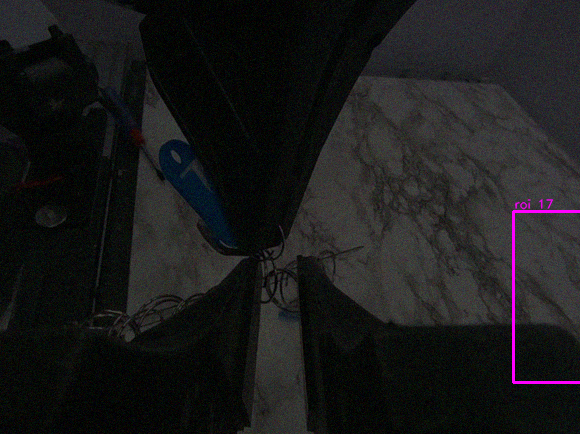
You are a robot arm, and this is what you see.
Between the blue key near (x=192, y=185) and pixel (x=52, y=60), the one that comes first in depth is the blue key near (x=192, y=185).
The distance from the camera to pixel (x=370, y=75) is 0.74 metres.
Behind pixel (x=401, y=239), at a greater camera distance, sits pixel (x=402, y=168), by 0.09 metres.
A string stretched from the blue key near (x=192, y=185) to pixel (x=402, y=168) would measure 0.45 metres.
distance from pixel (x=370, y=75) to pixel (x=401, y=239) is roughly 0.45 metres
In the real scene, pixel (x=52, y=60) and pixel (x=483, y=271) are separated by 0.50 metres, point to point.
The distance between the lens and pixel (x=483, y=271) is 0.42 metres.
